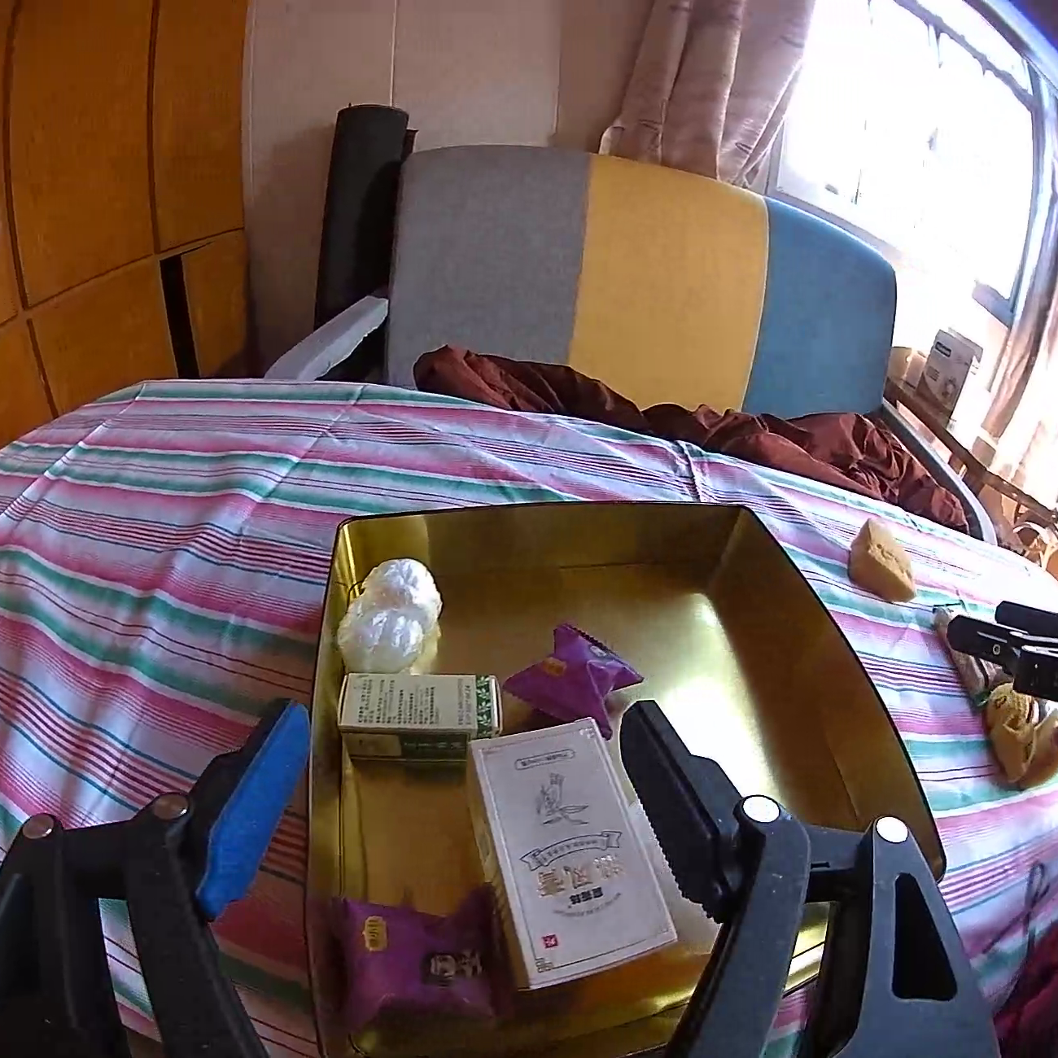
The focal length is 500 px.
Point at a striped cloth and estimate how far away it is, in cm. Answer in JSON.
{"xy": [93, 618], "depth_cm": 28.4}
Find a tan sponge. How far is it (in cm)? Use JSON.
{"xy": [880, 563], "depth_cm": 31.9}
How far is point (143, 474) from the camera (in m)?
0.417
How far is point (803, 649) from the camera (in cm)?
25.5
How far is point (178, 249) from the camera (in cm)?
82.5
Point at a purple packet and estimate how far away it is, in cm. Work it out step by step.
Position in the image: (572, 681)
Edge pixels: (553, 716), (598, 642)
Apparent size = √((598 − 553)² + (716 − 642)²) = 87 px
Real size ≈ 4.5 cm
Depth = focal length × real size / apparent size = 500 × 4.5 / 87 = 25.9 cm
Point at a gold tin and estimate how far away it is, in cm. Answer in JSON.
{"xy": [690, 589], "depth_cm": 32.3}
